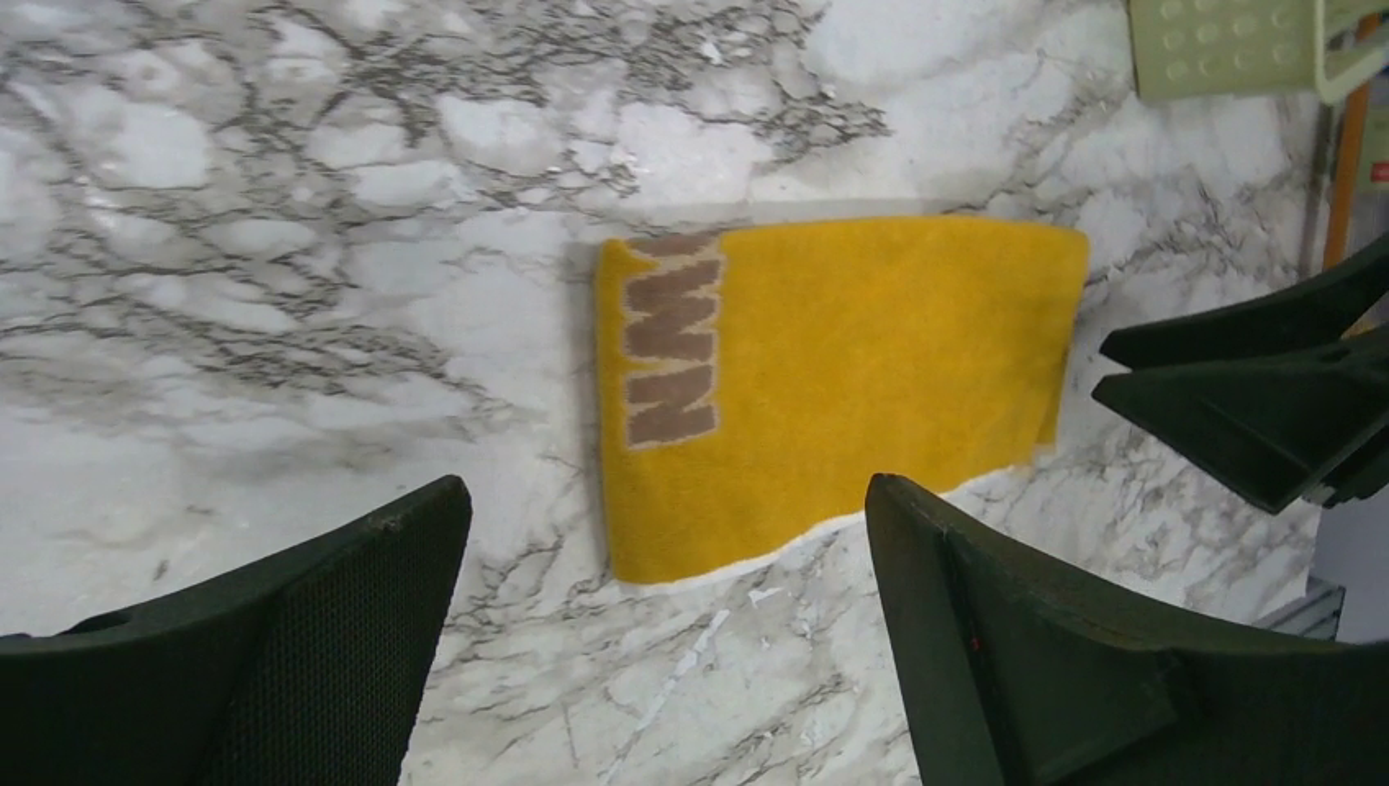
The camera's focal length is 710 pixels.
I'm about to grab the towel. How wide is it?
Approx. 12.4 centimeters
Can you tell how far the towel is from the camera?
Approx. 28.7 centimeters
